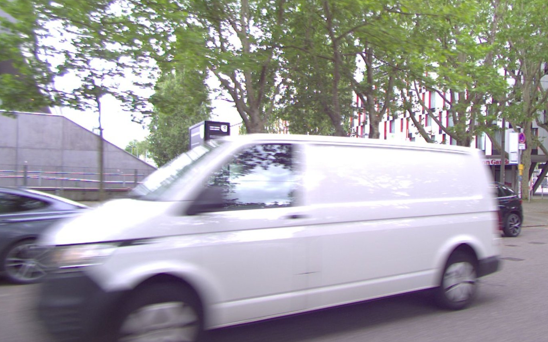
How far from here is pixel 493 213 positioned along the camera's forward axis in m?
4.82

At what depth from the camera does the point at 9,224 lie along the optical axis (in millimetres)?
6217

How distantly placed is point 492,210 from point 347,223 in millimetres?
2313

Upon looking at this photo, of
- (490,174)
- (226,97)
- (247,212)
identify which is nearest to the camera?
(247,212)

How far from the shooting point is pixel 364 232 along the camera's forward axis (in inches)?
153

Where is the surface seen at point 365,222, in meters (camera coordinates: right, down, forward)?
(0.94, 0.51, 3.94)

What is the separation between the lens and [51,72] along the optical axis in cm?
1567

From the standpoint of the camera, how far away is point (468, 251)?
15.2 ft

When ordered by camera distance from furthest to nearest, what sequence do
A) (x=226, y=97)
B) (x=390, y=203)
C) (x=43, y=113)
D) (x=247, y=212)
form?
(x=43, y=113), (x=226, y=97), (x=390, y=203), (x=247, y=212)

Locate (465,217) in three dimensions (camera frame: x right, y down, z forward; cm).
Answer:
(233, 54, 461)

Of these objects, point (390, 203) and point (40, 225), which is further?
point (40, 225)

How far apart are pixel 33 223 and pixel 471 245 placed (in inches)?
249

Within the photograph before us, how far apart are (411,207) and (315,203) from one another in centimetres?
119

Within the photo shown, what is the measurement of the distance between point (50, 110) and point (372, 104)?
24.7m

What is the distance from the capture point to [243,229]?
3396mm

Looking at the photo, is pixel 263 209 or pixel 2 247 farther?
pixel 2 247

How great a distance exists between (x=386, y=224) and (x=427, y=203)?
0.67 m

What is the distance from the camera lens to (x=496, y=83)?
15.2 meters

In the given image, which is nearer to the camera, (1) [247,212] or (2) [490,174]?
(1) [247,212]

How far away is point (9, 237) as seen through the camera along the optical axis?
621 cm

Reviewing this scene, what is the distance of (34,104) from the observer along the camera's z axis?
1768 centimetres

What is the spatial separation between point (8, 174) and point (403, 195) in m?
34.1

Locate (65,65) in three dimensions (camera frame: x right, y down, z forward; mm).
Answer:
(-8046, -3945, 16205)
